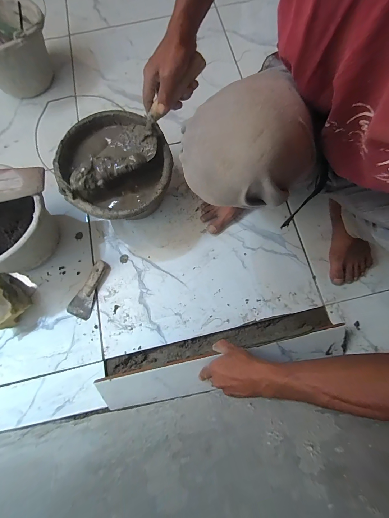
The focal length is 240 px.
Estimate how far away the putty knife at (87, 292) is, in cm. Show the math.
Edges: (104, 261), (76, 317)
Actual size parallel to the image plane ≈ 14.4 cm
Apparent size = √((104 - 76)² + (317 - 261)²) = 63 px
Depth = focal length · actual size / apparent size = 240 · 14.4 / 63 = 54.9 cm
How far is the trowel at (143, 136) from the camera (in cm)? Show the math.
Edges: (72, 194), (205, 66)
Actual size parallel to the image plane ≈ 34.3 cm
Apparent size = √((205 - 72)² + (194 - 66)²) = 185 px
Depth = focal length · actual size / apparent size = 240 · 34.3 / 185 = 44.5 cm
